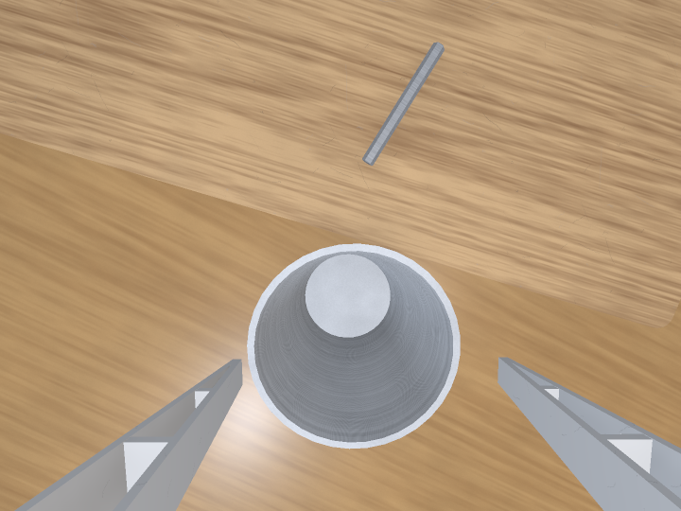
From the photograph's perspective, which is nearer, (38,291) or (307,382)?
(307,382)

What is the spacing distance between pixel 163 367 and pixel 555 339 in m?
0.28

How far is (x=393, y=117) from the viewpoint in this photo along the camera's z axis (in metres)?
0.24

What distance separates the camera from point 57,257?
259mm

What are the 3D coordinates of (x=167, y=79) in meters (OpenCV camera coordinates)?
(-0.110, -0.111, 0.243)

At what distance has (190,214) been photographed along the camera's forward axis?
0.838 feet

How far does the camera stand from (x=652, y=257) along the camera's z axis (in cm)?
26.1

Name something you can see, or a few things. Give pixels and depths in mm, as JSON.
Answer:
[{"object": "cup", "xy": [354, 345], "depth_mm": 250}]

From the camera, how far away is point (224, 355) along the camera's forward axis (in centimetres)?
26.8

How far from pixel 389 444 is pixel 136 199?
9.65 inches

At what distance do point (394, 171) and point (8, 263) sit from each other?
0.27 m

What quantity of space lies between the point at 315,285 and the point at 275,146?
0.10 meters

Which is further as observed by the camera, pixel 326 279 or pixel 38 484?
pixel 38 484

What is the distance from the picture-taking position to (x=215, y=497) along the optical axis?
28.2 cm

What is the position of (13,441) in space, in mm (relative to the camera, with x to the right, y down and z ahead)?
(-235, 134, 275)

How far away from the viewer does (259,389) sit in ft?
0.54

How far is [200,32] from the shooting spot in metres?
0.24
